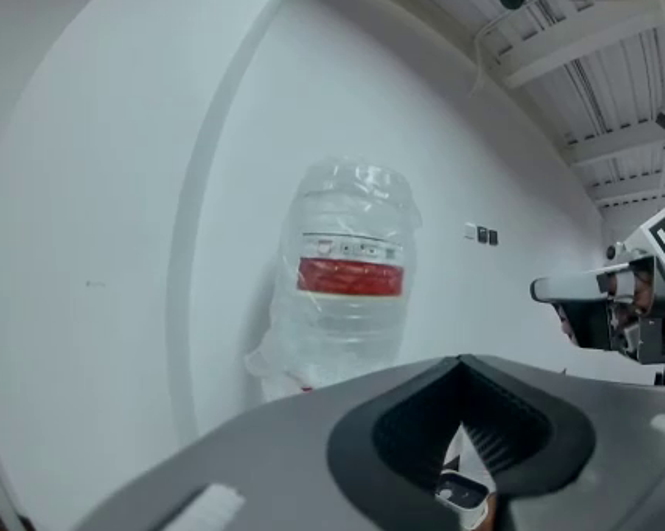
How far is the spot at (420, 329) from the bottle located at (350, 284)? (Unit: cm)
Looks like 72.4 centimetres.
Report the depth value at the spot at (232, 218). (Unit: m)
It's about 0.725 metres away.
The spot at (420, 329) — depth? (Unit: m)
0.975 metres, roughly.
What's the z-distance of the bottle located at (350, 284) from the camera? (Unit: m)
Close to 0.396 metres.
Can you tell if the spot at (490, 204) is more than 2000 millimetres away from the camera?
no
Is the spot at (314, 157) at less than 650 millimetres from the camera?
no
